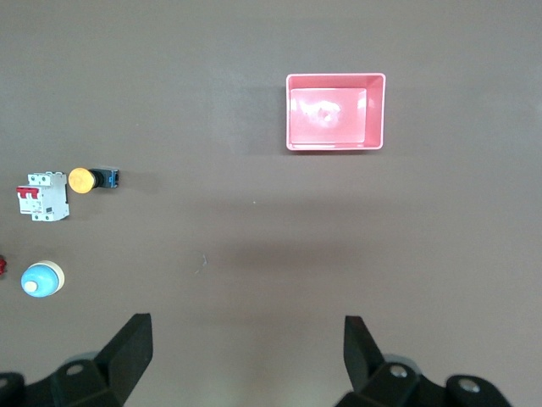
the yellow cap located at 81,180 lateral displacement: 27.4 centimetres to the left
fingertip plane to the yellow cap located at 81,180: 33.7 centimetres
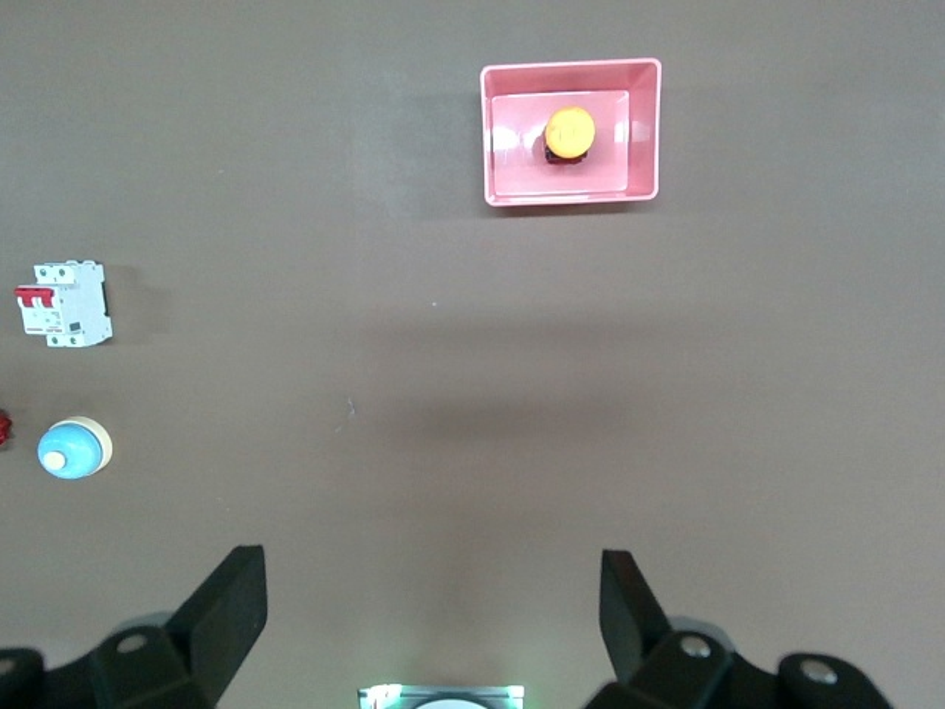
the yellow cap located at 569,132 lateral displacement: 8.7 centimetres to the right
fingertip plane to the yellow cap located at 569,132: 31.1 centimetres
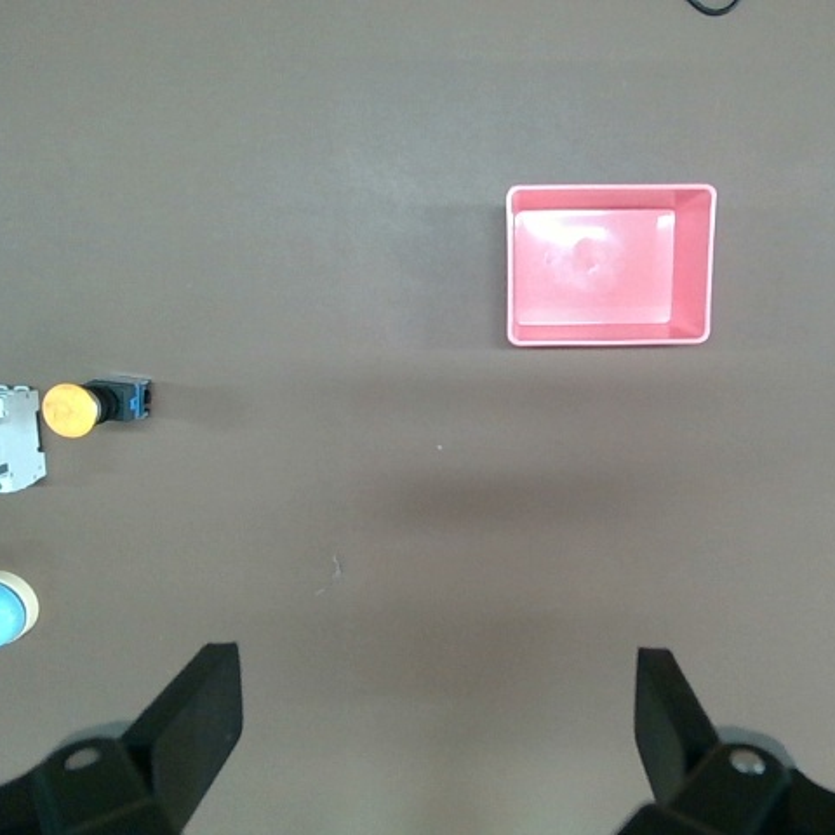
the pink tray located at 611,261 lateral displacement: 11.0 centimetres to the right
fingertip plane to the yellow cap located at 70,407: 31.4 centimetres
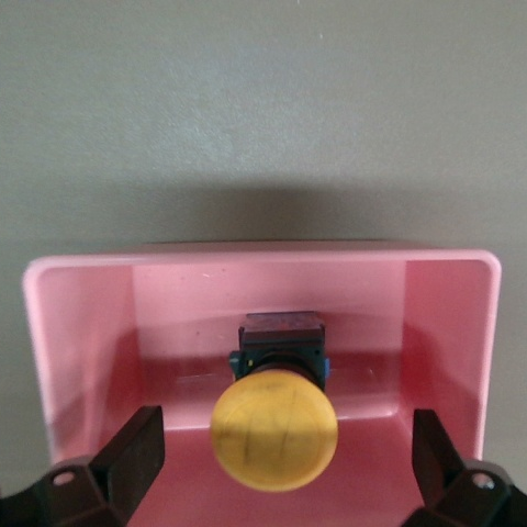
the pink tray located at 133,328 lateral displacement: 7.2 centimetres to the left
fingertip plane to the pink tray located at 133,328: 2.8 centimetres
